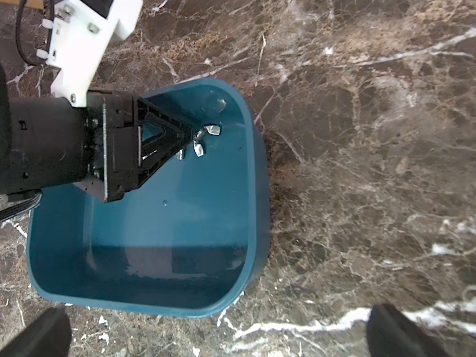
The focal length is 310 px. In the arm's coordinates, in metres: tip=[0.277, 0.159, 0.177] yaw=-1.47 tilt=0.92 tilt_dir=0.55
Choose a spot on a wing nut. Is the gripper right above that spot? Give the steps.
Wing nut: pixel (209, 129)
Where the gripper would land: (323, 291)
Gap right in the picture ≈ -0.092 m
Gap up in the picture ≈ 0.134 m
Picture right, in the arm's axes = (cos(yaw), sin(yaw)) = (cos(-1.47), sin(-1.47)) = (0.101, -0.995)
Picture up, in the arm's axes = (-sin(yaw), cos(yaw)) = (0.995, 0.101)
Move = gap right × picture right + gap up × picture up = -0.092 × (0.101, -0.995) + 0.134 × (0.995, 0.101) = (0.124, 0.105) m
Target = tip + move = (0.277, 0.159) + (0.124, 0.105) = (0.401, 0.264) m
Length of the move = √(0.124² + 0.105²) = 0.162 m
Lined up (within 0.02 m)? 0.162 ≥ 0.02, so no
